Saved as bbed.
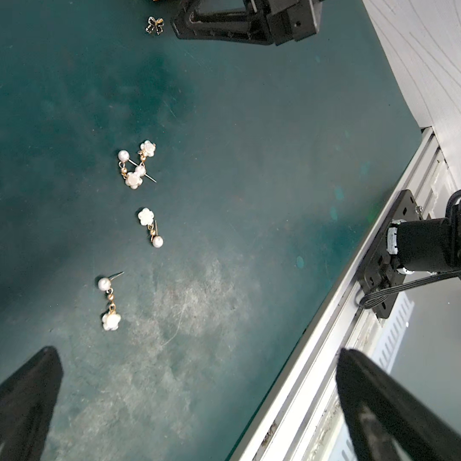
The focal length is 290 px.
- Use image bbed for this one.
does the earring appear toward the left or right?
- Left.
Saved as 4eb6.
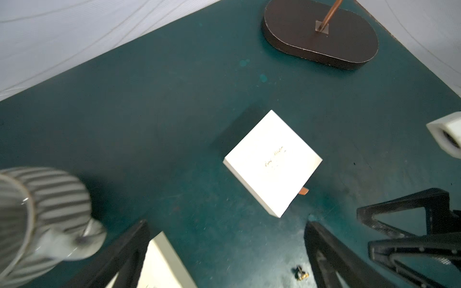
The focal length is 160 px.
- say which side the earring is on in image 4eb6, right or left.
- Right.
